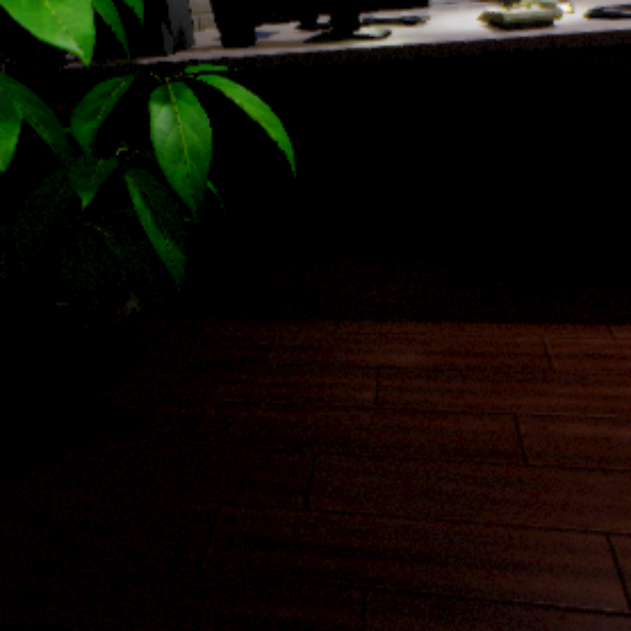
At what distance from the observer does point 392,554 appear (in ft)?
5.23

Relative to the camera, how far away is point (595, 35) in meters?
2.14

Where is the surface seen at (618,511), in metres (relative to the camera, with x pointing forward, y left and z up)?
(1.70, -0.64, -0.42)

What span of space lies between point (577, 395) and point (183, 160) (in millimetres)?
1233

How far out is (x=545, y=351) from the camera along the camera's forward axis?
7.53ft

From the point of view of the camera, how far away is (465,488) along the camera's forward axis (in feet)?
5.81

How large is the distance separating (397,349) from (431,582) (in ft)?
3.00

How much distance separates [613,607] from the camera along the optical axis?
1.48 m

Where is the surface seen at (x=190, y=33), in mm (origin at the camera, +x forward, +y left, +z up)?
(2516, 459, 1008)

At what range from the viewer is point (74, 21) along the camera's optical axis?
1.41 m

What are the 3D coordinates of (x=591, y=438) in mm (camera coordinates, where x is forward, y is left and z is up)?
(1928, -663, -300)

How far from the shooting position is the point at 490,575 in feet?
5.07

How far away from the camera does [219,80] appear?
186 centimetres

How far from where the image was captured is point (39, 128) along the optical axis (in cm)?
172
